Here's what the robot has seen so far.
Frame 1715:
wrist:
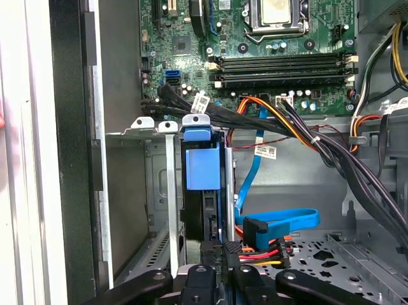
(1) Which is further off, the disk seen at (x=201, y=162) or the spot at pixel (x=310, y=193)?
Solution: The spot at pixel (x=310, y=193).
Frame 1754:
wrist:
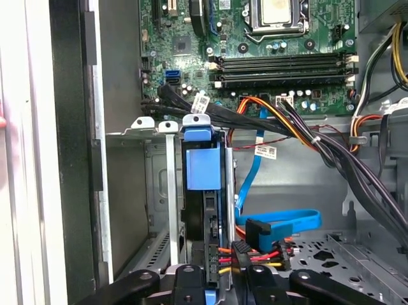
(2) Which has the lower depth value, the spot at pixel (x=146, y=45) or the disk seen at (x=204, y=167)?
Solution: The disk seen at (x=204, y=167).
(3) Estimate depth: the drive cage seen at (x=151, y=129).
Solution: About 16.5 cm.
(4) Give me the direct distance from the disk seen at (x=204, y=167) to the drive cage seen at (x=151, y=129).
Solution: About 4.2 cm.
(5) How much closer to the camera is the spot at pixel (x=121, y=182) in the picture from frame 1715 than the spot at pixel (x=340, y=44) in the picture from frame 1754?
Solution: 5.4 cm.
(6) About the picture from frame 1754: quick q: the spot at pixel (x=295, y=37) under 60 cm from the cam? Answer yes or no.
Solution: Yes.
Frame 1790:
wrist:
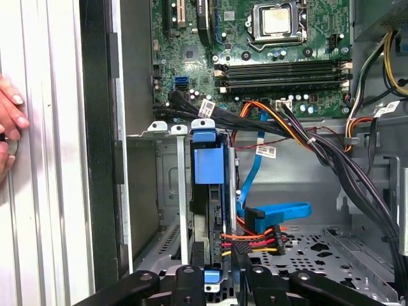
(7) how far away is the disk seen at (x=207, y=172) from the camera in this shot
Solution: About 18.8 cm.
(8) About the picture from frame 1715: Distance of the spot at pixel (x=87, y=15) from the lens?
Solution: About 15.0 cm.
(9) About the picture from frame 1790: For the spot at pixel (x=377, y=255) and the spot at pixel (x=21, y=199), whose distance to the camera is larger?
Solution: The spot at pixel (x=21, y=199).
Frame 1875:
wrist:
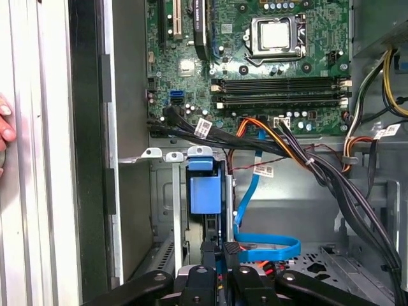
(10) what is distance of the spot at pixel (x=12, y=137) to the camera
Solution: About 35.1 cm.
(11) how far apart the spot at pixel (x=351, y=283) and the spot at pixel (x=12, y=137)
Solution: About 45.0 cm.
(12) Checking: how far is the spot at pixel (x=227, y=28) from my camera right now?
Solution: About 30.9 cm.
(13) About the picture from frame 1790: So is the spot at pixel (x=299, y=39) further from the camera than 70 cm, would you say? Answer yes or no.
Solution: No.
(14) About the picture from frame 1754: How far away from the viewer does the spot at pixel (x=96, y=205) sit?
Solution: About 15.4 cm.
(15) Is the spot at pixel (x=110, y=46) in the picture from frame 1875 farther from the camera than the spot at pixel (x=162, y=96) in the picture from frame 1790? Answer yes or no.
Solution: No.
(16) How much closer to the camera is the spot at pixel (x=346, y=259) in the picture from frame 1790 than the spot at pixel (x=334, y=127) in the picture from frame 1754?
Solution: 4.0 cm.
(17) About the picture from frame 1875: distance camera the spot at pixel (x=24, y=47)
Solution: About 35.2 cm.
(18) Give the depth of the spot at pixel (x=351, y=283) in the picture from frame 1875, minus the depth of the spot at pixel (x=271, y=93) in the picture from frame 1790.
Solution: -7.0 cm.
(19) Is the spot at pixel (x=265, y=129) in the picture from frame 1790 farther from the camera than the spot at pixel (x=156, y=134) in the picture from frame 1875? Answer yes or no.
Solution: No.
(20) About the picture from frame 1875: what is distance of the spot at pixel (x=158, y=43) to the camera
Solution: About 31.0 cm.
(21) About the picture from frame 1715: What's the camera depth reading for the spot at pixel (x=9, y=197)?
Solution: About 34.5 cm.
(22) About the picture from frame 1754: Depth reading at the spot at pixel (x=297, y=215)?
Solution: About 18.9 cm.
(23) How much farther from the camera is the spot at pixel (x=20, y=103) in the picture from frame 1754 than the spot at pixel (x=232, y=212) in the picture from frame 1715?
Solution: 16.5 cm.
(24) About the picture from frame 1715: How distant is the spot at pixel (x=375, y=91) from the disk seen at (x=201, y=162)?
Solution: About 25.1 cm.
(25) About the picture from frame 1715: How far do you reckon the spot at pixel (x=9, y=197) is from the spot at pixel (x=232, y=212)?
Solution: About 33.5 cm.
